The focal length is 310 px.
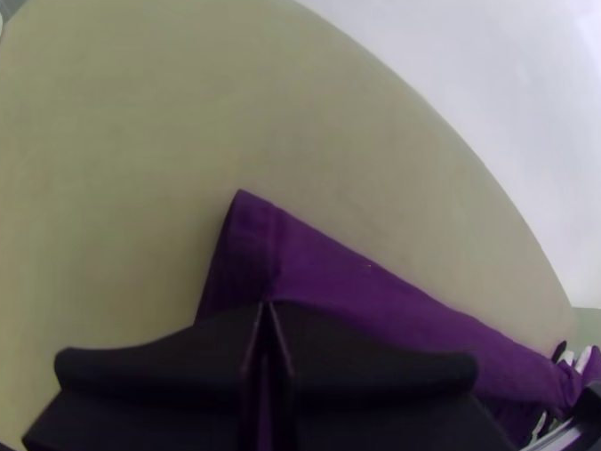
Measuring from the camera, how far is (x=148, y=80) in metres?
0.154

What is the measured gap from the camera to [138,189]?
0.149 meters

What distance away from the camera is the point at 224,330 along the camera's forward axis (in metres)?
0.068

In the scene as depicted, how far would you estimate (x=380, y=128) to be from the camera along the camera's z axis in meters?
0.230

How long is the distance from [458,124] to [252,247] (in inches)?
15.35

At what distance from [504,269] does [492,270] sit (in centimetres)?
3.8

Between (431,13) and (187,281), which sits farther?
(431,13)

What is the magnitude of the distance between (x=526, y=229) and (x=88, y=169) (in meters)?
0.500

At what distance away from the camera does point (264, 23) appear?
19.1 cm

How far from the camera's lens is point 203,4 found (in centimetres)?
17.1

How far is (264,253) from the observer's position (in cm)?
17.5

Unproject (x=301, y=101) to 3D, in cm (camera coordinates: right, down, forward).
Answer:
(0.2, -8.5, 19.9)

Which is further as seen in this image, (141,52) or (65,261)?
(141,52)

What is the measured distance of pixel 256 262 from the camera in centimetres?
17.3

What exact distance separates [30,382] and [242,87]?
0.229 m

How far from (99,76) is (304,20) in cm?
16.2

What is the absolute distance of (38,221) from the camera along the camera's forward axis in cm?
12.2

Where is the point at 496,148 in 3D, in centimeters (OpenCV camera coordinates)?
(31.0, -11.7, 39.8)

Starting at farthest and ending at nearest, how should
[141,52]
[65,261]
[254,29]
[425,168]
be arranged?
[425,168]
[254,29]
[141,52]
[65,261]

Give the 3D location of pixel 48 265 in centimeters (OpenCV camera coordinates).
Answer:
(-13.4, 2.2, 12.3)

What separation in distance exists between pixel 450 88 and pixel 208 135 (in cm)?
34.6

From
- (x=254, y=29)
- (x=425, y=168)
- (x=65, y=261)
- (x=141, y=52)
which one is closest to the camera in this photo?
(x=65, y=261)

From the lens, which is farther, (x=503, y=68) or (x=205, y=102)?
(x=503, y=68)
